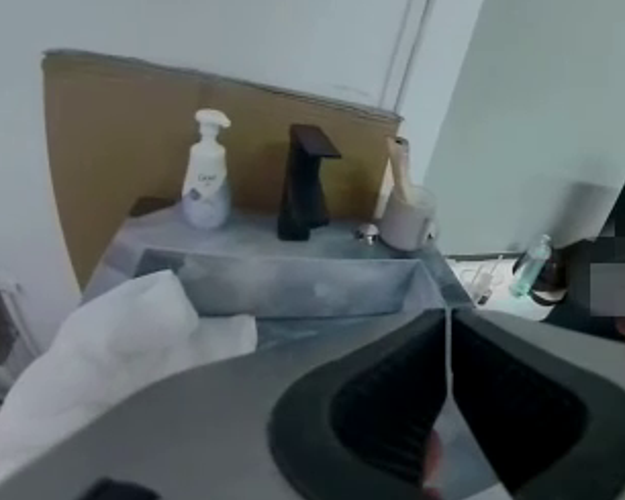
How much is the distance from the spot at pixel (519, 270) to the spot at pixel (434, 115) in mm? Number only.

821

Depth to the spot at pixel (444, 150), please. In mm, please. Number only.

782

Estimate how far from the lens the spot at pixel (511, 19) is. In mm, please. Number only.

528

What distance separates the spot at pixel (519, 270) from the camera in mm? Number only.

999

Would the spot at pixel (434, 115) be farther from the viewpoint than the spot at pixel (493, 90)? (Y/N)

N

